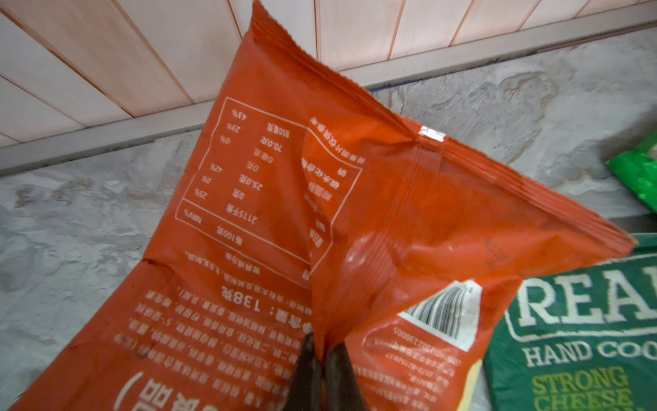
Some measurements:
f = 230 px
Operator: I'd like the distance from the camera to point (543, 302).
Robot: 17.5cm.
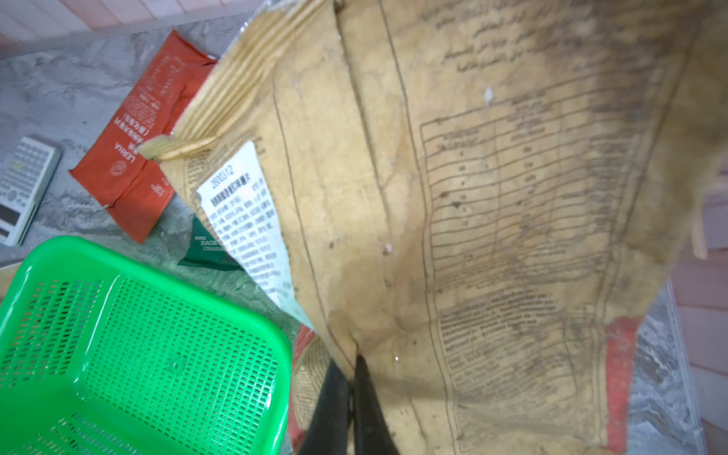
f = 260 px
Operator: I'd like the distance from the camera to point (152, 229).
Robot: 40.7cm.
